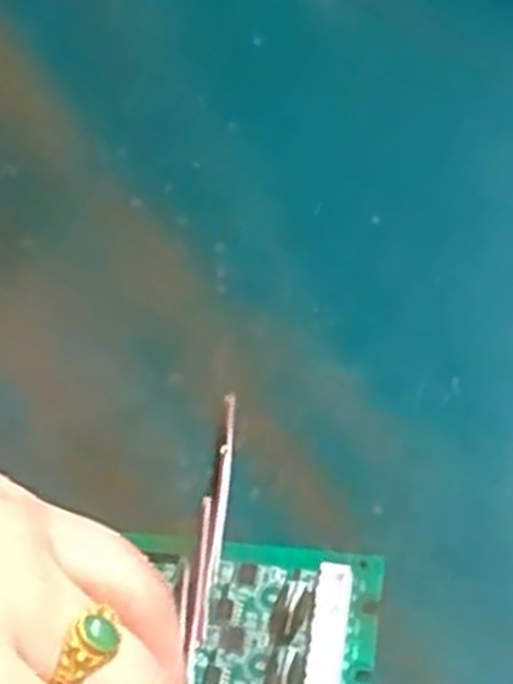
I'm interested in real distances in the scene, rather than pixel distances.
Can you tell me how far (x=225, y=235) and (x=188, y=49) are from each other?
0.349 feet

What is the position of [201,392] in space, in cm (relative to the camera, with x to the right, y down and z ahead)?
(-1.5, 1.4, 27.5)

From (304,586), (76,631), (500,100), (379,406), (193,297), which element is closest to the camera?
(76,631)

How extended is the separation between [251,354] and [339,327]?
0.03m

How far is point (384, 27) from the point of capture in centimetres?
36.3

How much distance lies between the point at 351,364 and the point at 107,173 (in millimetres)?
119

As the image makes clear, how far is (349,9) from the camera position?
1.212ft

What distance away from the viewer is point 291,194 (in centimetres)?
31.5

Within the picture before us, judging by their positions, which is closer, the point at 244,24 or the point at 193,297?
the point at 193,297

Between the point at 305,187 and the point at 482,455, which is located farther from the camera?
the point at 305,187

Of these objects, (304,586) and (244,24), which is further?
(244,24)

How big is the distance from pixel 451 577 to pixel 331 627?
3.2 centimetres

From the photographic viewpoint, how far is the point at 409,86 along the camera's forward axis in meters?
0.34

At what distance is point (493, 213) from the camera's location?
0.980 feet

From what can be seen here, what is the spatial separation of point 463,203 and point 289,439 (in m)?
0.10

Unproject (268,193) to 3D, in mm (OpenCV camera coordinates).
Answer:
(4, -50, 315)

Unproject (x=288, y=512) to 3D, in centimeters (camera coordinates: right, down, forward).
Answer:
(0.9, 4.4, 24.8)

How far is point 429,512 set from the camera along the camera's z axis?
9.49 inches

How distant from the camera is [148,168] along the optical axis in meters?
0.33

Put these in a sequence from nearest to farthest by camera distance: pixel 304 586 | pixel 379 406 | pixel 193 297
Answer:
1. pixel 304 586
2. pixel 379 406
3. pixel 193 297

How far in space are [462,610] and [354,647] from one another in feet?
0.09

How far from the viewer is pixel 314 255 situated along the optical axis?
0.977ft

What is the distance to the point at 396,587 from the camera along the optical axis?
231 millimetres
